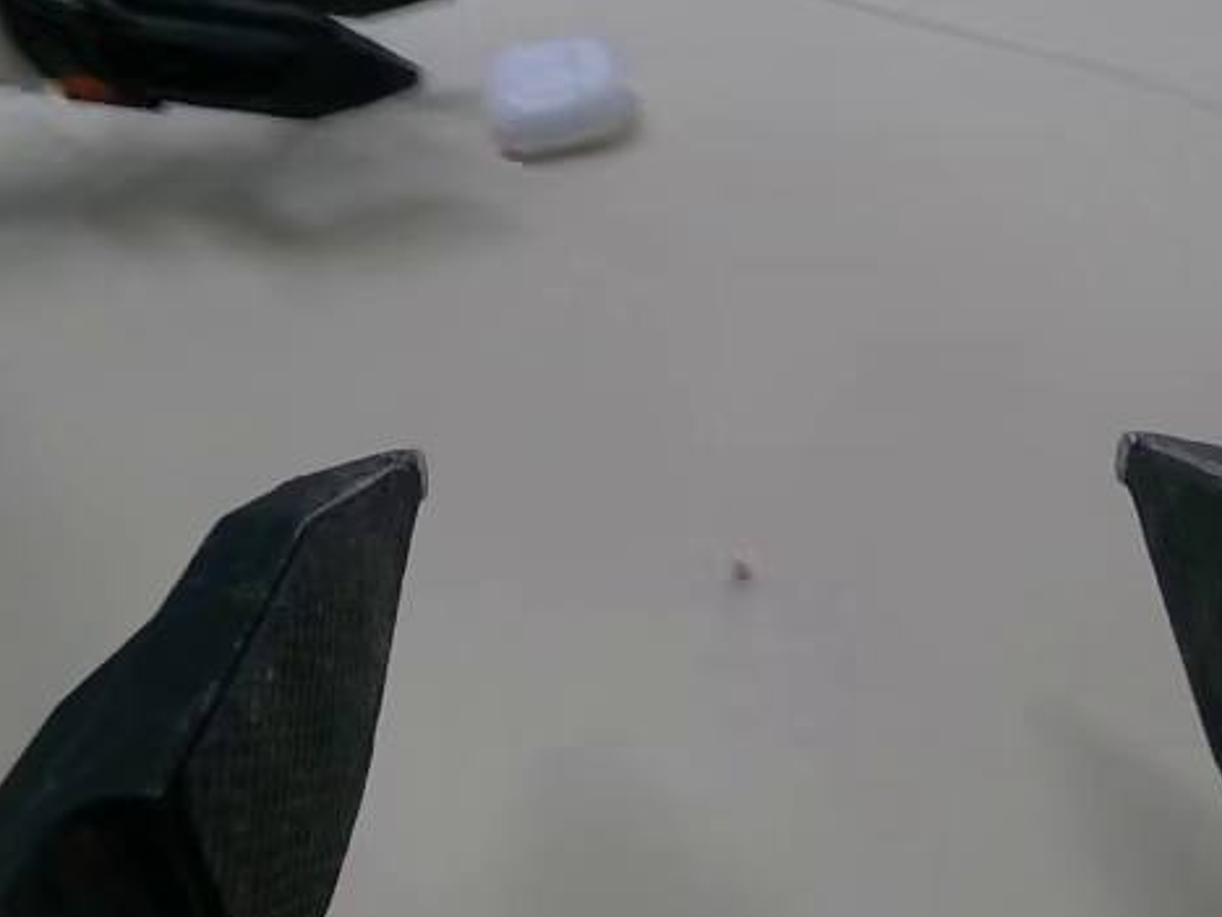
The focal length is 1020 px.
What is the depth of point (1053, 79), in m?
0.32
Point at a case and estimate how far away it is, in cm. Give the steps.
Location: (560, 95)
Edges: (487, 111), (625, 83)
Size in the image = √((625 - 487)² + (111 - 83)²) = 141 px
Real size ≈ 4.4 cm
Distance = focal length × real size / size in the image = 1020 × 4.4 / 141 = 31.8 cm
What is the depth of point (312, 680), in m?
0.07
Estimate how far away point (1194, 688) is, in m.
0.09
